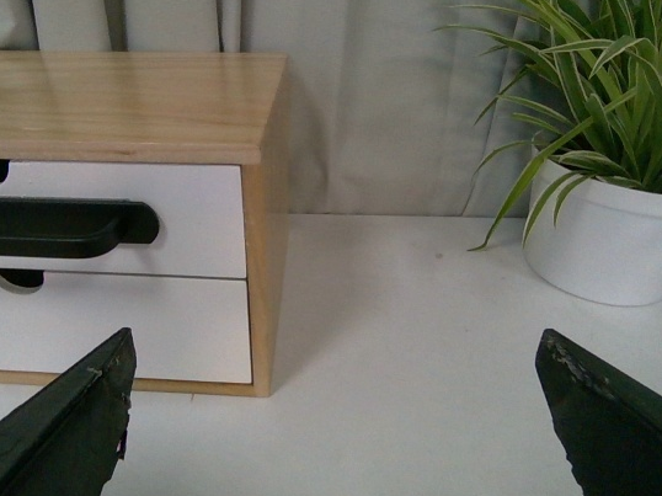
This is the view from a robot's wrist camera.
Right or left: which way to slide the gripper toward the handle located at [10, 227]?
Going by the photo, left.
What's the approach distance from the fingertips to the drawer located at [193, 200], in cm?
18.5 centimetres more.
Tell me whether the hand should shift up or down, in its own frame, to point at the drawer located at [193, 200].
The gripper should go down.
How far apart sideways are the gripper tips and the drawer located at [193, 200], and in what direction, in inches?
2.5 inches to the left, more or less.
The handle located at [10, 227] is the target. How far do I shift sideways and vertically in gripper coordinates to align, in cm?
Go 16.8 centimetres to the left and 7.0 centimetres down.
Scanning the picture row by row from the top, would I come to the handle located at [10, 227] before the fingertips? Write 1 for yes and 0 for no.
1.
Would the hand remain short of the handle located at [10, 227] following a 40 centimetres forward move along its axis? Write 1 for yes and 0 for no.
0
